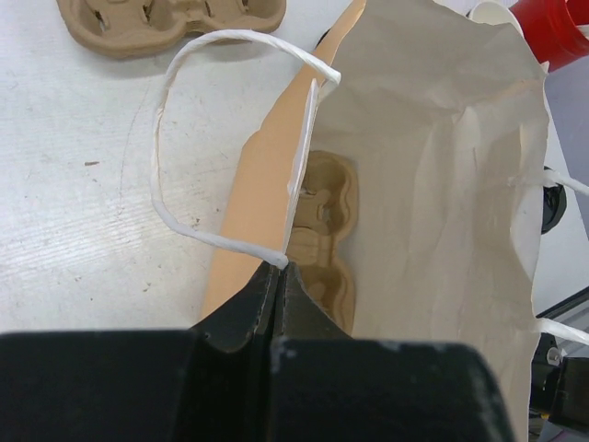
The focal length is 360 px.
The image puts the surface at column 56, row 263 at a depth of 0.325 meters.
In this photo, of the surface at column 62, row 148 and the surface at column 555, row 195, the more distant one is the surface at column 555, row 195.
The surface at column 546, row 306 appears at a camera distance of 0.560 meters.
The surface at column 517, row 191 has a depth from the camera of 0.202 meters.
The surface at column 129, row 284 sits 0.345 meters from the camera.
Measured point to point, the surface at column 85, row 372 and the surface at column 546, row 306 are 0.682 meters apart.
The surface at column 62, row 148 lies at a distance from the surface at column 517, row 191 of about 0.373 meters.
